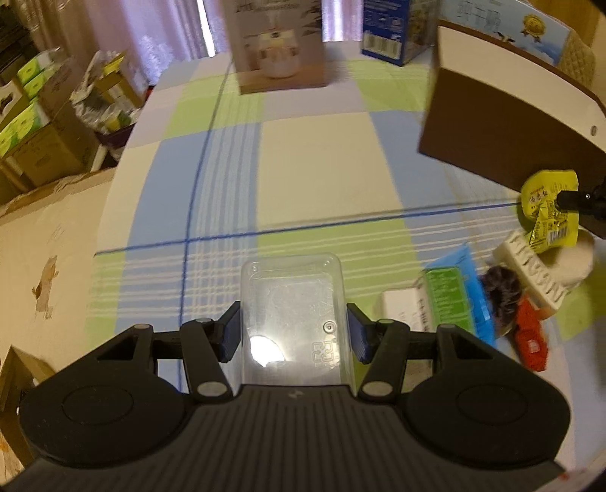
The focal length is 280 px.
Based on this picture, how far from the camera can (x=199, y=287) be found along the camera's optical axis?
0.802 ft

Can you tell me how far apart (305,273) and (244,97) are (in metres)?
0.35

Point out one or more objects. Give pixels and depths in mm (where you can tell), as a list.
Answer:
- clear tub [291,318]
- box [503,144]: 232 mm
- checked tablecloth [311,170]: 303 mm

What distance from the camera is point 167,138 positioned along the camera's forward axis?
355 mm

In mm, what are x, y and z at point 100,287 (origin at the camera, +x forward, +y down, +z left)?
(248, 51, 210)

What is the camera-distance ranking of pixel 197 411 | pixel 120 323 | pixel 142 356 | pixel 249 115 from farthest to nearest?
1. pixel 249 115
2. pixel 120 323
3. pixel 142 356
4. pixel 197 411

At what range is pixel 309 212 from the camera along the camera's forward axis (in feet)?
0.91

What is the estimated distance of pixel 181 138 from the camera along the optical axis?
0.35m

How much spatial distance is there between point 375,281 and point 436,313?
79mm

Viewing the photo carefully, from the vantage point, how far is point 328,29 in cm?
108.7

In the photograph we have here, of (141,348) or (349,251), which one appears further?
(349,251)

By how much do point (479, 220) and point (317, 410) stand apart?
28.7cm

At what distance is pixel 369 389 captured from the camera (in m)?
0.06

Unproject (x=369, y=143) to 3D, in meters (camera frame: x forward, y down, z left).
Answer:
(0.320, -0.117, -0.089)

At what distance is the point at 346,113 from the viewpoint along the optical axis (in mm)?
352

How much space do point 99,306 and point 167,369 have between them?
0.357 feet

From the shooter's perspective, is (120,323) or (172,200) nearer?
(120,323)

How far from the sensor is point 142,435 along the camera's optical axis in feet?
0.13
